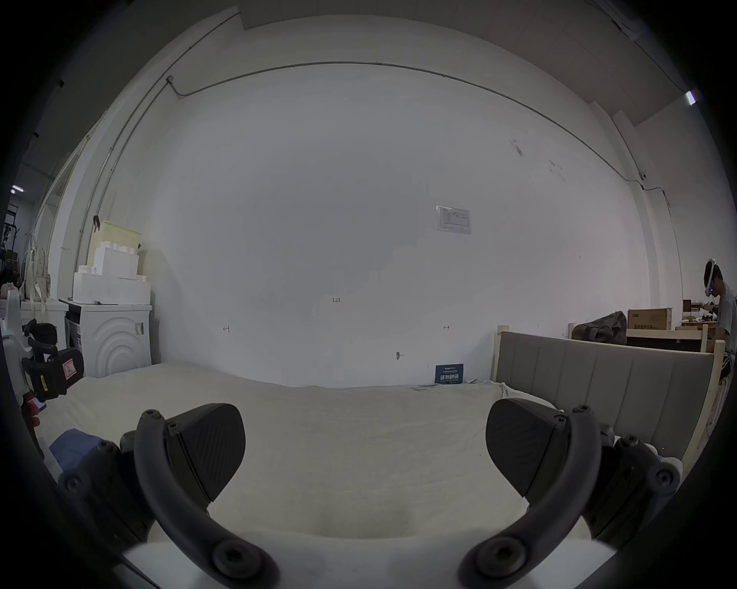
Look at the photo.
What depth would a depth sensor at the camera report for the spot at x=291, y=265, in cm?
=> About 112.4 cm
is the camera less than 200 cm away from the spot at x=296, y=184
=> Yes
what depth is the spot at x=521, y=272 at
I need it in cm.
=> About 121.6 cm
